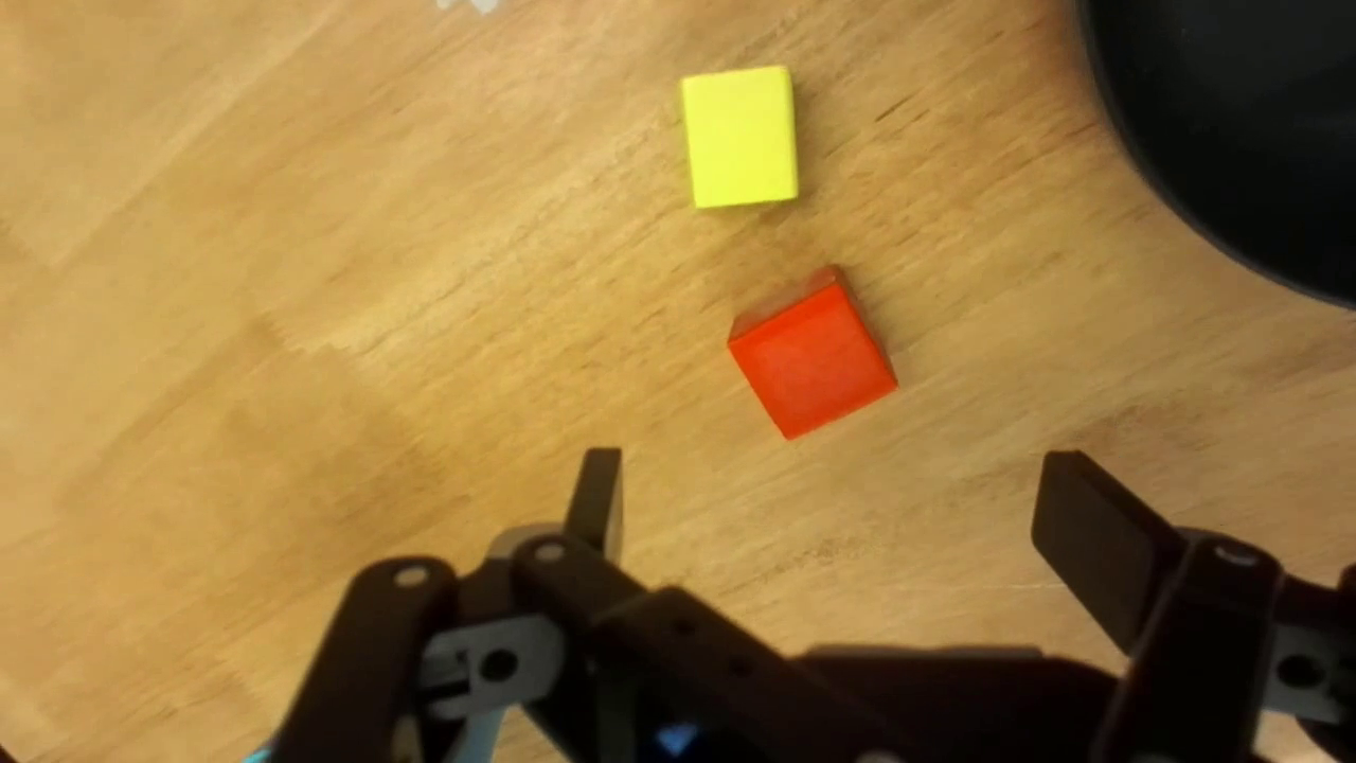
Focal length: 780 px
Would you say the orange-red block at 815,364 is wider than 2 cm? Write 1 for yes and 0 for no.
1
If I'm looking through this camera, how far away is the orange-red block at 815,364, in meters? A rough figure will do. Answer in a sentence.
The estimated depth of the orange-red block at 815,364 from the camera is 0.22 m.
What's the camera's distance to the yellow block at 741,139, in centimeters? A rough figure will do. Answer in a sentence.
The yellow block at 741,139 lies at roughly 20 cm from the camera.
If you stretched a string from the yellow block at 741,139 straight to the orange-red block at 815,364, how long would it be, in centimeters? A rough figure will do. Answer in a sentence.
Measured point to point, the yellow block at 741,139 and the orange-red block at 815,364 are 6 cm apart.
